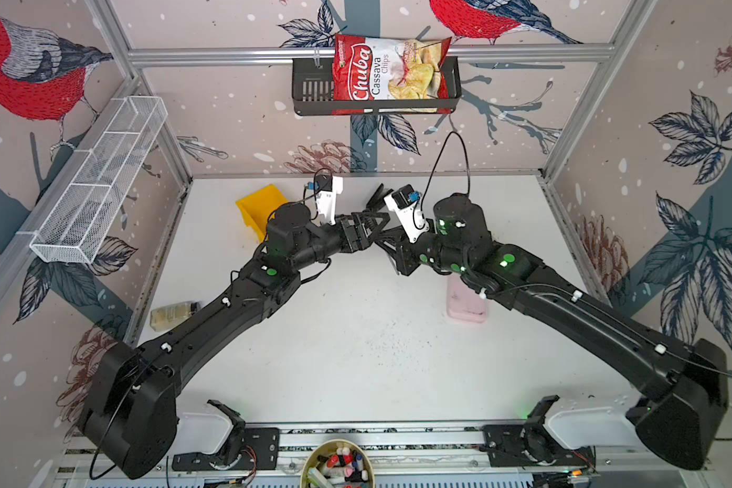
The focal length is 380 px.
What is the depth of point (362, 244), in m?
0.66
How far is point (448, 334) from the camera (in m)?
0.90
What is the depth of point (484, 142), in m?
1.21
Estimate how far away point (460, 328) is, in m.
0.91
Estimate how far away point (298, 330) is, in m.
0.91
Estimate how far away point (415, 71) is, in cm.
88.3
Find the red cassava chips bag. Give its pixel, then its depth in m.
(371, 74), 0.897 m
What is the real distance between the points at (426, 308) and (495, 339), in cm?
16.8
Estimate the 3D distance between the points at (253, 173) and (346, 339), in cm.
64.4
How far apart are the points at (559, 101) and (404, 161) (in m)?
0.47
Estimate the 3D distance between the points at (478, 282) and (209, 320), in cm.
37.3
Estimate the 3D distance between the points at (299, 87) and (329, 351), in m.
0.64
